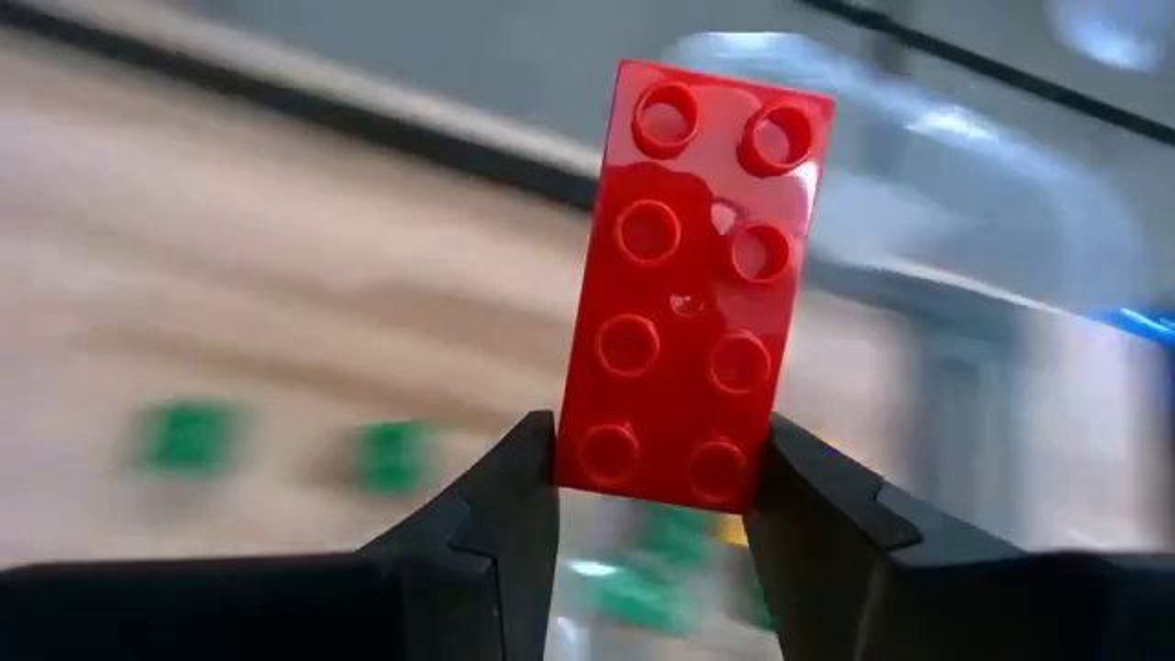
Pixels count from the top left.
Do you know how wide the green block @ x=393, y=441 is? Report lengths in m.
around 0.032 m
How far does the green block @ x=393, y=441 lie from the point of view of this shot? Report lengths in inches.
around 11.4 in
